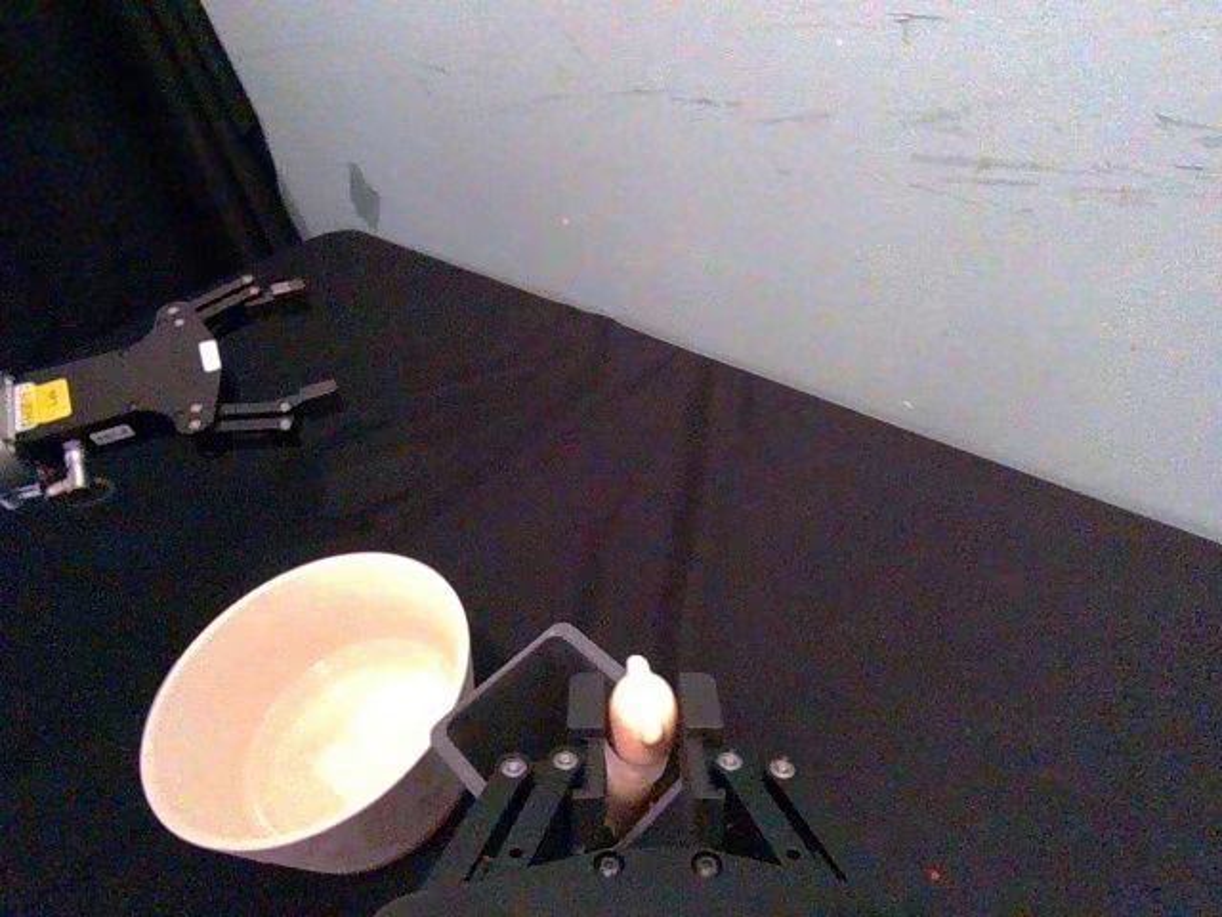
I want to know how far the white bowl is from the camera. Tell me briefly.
Roughly 33.8 cm.
